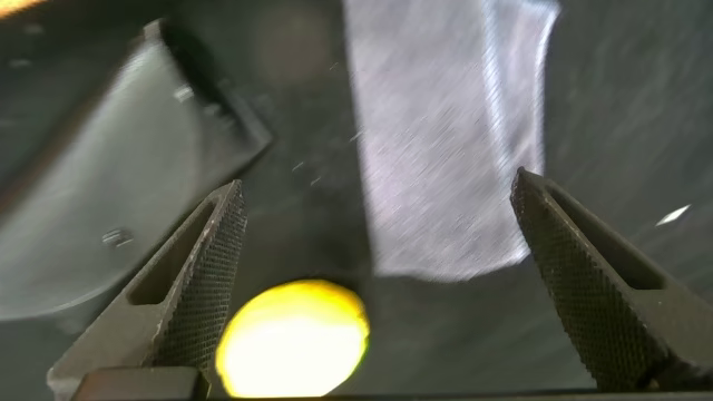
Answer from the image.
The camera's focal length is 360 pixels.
Q: the camera and the surface at x=521, y=139 more than 3 inches apart? (Y/N)
A: Y
Q: From this vantage point, how far off is the dark case seen at x=106, y=223? Answer in inches. Roughly is fine.
A: 6
Q: Identify whichever of the surface at x=689, y=372 and the surface at x=428, y=139 lies farther from the camera.
A: surface at x=428, y=139
Q: Estimate the camera's range to the surface at x=109, y=85. Answer in inches. Roughly is fine.
A: 6
Q: Under 2 inches from the camera, the surface at x=637, y=275? (Y/N)
A: N
Q: Measure the straight-line distance from the surface at x=428, y=139 to the dark case seen at x=106, y=223. Answer in inches. Roughly is fine.
A: 6
